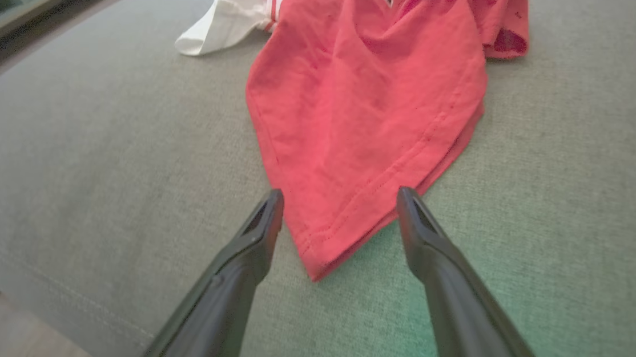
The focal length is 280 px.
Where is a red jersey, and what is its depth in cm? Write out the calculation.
Position in the image: (370, 88)
Edge pixels: (258, 139), (527, 33)
Apparent size = √((527 - 258)² + (139 - 33)²) = 289 px
Physical size ≈ 19.9 cm
Depth = focal length · physical size / apparent size = 280 · 19.9 / 289 = 19.3 cm
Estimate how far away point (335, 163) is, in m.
0.157
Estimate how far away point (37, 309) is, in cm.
16.5
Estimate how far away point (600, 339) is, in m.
0.107
